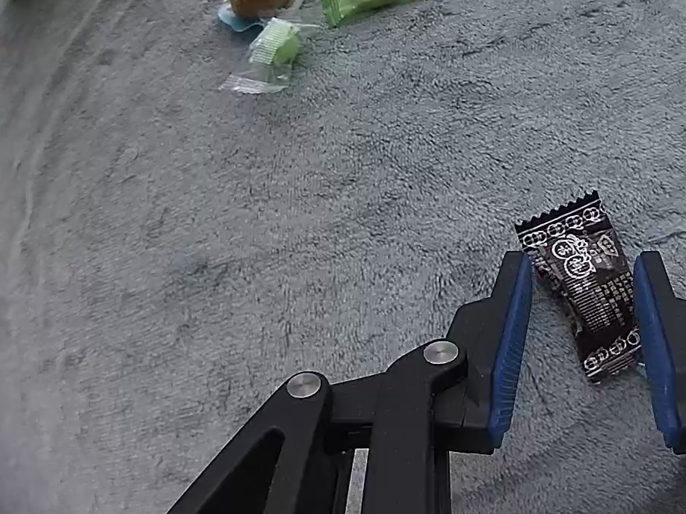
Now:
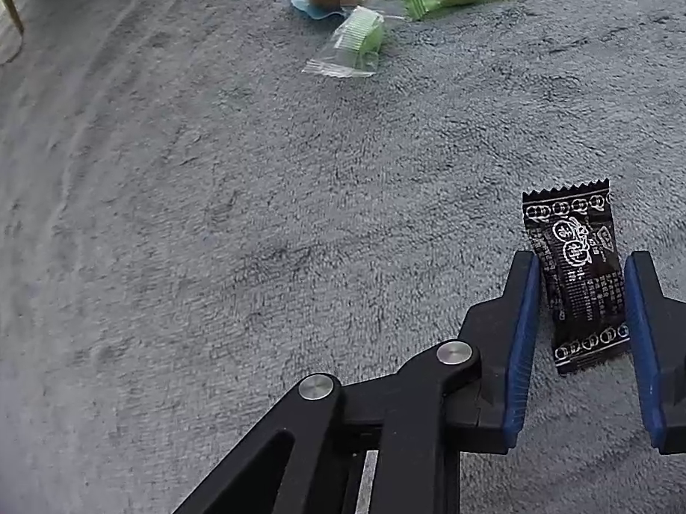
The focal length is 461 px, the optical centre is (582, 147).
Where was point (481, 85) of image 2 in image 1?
[389, 94]
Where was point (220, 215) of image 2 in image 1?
[154, 231]
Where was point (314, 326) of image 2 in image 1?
[232, 338]
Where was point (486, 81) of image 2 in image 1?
[394, 89]
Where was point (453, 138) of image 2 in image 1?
[357, 152]
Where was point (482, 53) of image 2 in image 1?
[393, 59]
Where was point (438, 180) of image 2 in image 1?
[342, 196]
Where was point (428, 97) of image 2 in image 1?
[337, 109]
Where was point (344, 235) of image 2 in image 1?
[256, 251]
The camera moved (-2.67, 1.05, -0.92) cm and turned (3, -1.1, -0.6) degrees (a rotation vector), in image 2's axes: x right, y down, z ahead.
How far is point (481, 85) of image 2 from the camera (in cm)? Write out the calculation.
Same point in image 1: (389, 94)
Lens distortion: too large to triangulate
Estimated depth ≈ 15.5 cm
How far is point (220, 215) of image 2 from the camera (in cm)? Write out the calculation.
Same point in image 1: (154, 231)
Lens distortion: too large to triangulate
Estimated depth ≈ 11.1 cm
